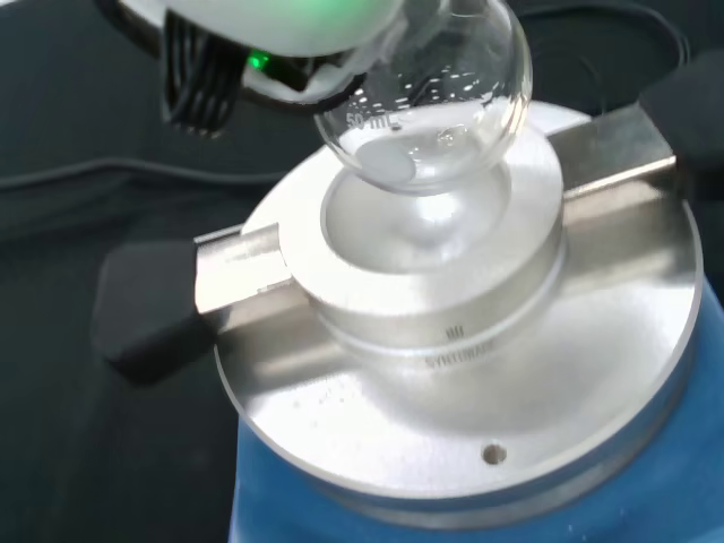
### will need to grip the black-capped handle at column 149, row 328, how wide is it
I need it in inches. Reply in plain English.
My estimate is 1.1 inches.

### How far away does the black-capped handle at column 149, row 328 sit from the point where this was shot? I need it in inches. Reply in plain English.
7.4 inches.

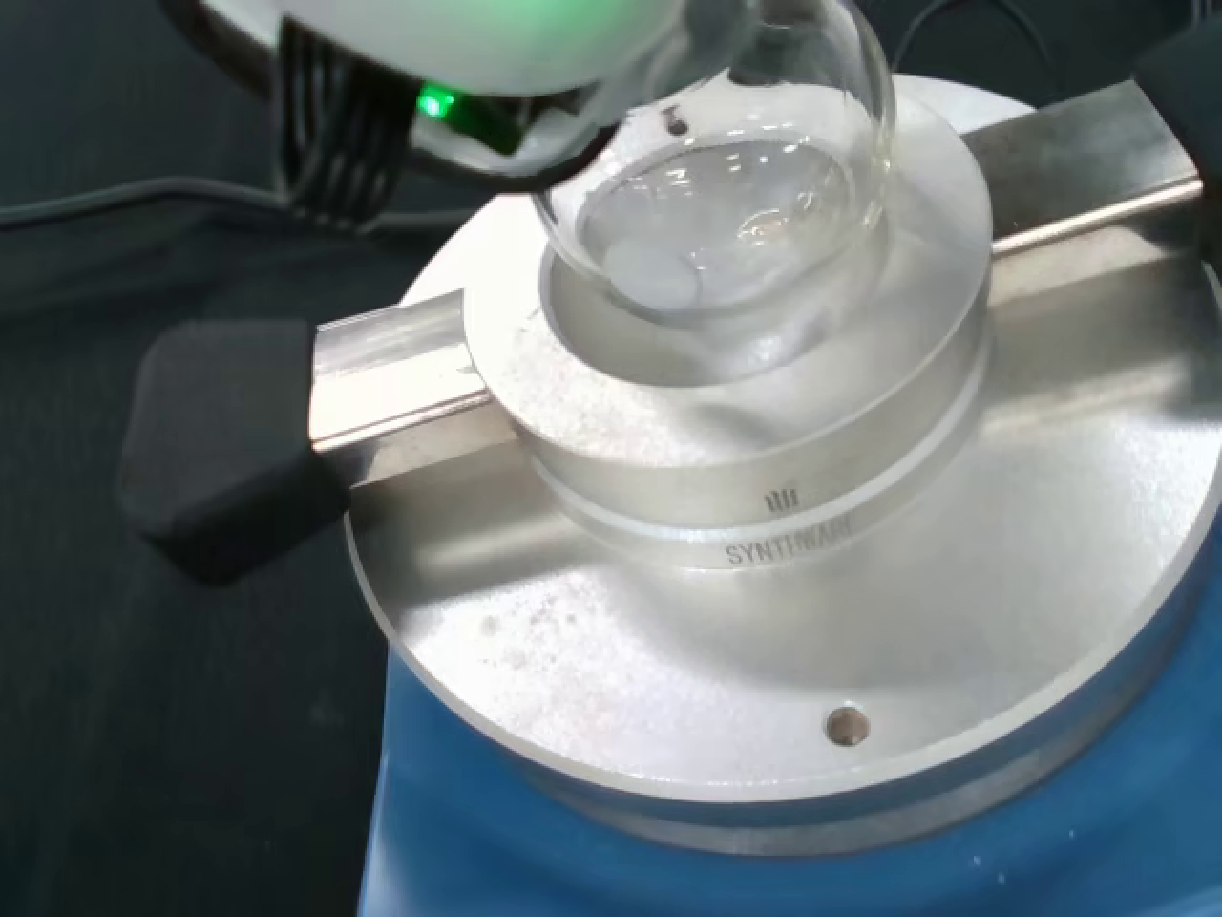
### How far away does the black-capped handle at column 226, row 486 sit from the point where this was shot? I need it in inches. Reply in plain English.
6.8 inches.

